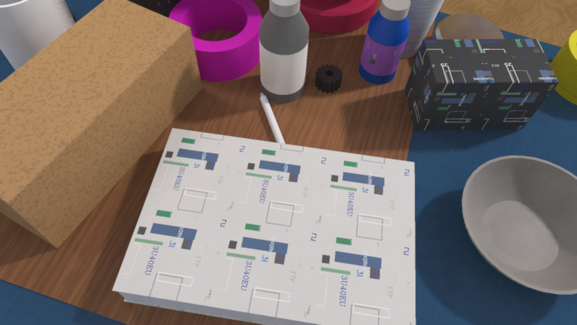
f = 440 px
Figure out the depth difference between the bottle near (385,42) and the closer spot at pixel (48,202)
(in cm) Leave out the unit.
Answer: 10.7
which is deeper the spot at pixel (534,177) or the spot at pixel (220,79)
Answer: spot at pixel (220,79)
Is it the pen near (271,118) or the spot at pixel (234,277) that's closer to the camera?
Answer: spot at pixel (234,277)
